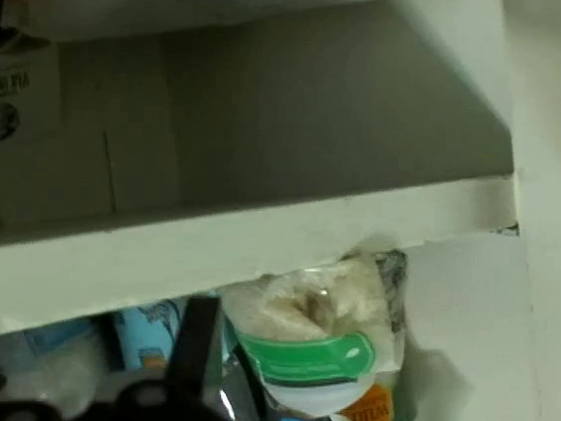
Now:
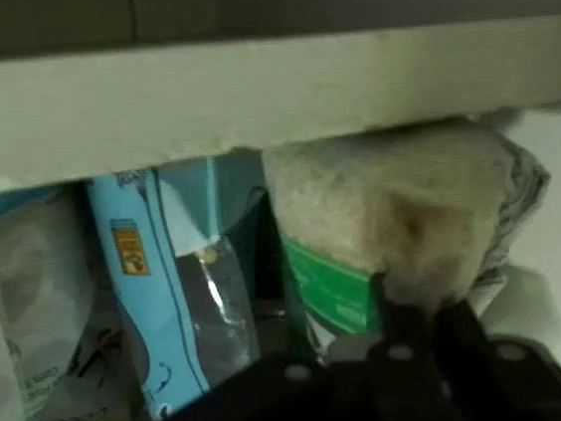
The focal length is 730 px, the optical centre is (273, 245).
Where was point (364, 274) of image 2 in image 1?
moved
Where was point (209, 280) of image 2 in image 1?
[220, 389]
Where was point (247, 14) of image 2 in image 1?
[207, 188]
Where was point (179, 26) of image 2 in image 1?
[150, 200]
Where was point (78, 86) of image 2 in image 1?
[174, 238]
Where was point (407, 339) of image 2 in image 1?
on the gripper
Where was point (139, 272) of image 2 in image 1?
hidden
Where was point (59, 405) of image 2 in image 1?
out of view
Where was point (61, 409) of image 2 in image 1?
out of view
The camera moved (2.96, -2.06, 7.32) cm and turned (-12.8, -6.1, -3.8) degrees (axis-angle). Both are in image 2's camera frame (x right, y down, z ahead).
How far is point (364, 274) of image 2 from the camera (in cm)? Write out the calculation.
Match in image 1: it moved, so can't triangulate
Depth ~ 16.6 cm
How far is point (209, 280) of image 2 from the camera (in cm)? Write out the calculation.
Match in image 1: (220, 389)
Lens distortion: small
Corrected for the turn = (220, 389) rotated by (12.8, 6.1, 3.8) degrees = (294, 223)
Shift in x = 294 - 209 = 85 px
Pixels from centre = 294 - 273 = 21 px
Depth = (focal length * move right - pixels from centre * move ahead) / shift = (730 * 2.96 - 21 * 7.32) / 85 = (2160.8 - 153.72) / 85 = 2007.08 / 85 = 23.6 cm
